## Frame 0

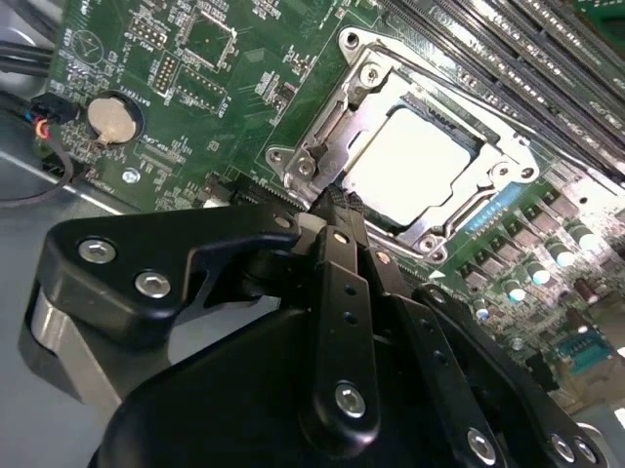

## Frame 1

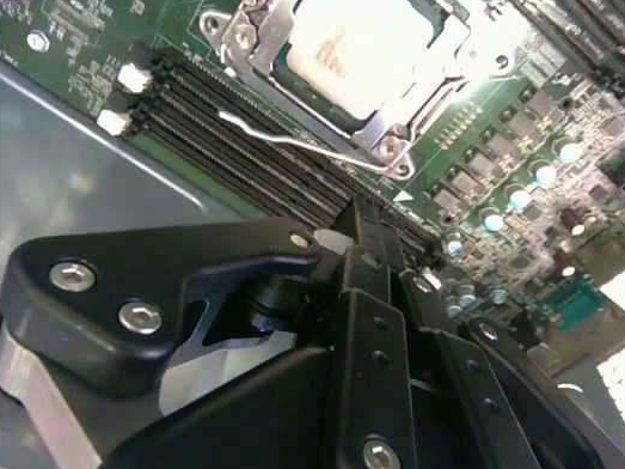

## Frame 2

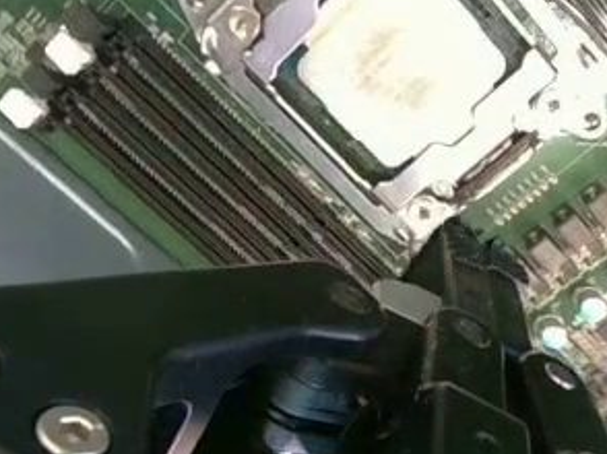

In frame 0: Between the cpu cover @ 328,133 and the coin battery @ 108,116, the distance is 0.09 m.
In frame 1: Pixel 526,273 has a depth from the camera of 0.22 m.
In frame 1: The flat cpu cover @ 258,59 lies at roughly 0.18 m from the camera.
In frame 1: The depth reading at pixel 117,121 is 0.19 m.
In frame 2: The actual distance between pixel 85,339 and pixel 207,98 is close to 0.15 m.
